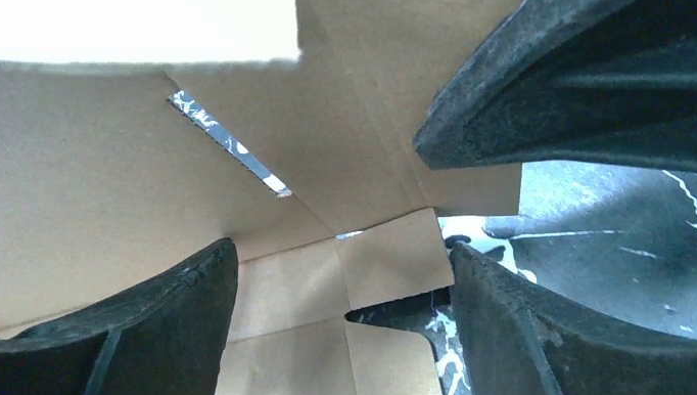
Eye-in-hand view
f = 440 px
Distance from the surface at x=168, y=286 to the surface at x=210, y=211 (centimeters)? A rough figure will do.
3 centimetres
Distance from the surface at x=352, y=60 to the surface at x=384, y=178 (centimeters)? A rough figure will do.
5 centimetres
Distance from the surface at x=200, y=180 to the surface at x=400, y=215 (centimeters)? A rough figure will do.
7 centimetres
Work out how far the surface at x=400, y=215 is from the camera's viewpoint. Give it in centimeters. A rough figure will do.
15 centimetres
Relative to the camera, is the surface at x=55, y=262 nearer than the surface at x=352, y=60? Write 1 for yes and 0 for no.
0
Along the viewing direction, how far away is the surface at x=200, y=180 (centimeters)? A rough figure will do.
12 centimetres
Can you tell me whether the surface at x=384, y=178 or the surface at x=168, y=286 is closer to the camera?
The surface at x=168, y=286
